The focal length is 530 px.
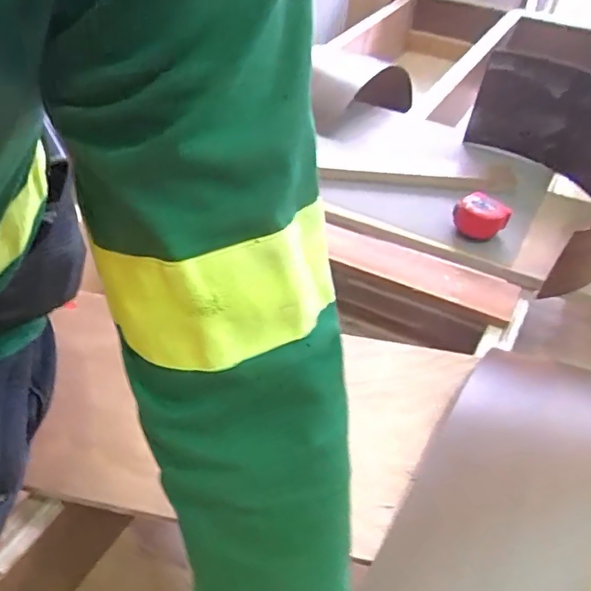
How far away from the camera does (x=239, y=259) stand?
8.08 inches

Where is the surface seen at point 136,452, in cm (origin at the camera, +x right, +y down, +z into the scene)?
(-15.2, 15.0, 48.6)

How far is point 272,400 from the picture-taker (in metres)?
0.225

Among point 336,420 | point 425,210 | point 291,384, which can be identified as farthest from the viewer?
point 425,210

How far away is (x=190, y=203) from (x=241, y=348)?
0.061 metres

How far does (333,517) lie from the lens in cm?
25.5

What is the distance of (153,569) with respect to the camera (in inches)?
22.12

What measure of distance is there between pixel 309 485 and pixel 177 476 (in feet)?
0.202

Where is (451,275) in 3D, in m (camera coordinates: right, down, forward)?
(0.198, -0.023, 0.714)

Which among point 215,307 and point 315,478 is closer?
point 215,307

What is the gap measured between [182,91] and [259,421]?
5.14 inches

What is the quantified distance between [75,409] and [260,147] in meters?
0.418

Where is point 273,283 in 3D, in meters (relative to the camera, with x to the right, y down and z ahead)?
(-0.009, -0.004, 0.213)

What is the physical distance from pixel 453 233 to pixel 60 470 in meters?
0.598

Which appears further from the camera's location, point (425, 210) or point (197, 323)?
point (425, 210)

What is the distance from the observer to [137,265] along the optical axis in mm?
203

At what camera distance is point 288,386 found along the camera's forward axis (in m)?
0.230

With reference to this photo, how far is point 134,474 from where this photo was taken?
46.8cm

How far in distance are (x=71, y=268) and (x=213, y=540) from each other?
0.279m

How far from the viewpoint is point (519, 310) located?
0.714 m

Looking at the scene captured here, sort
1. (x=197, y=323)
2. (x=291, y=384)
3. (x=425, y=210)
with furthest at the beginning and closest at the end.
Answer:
1. (x=425, y=210)
2. (x=291, y=384)
3. (x=197, y=323)

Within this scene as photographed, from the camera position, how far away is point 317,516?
24.8 centimetres

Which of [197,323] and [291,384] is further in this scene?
[291,384]
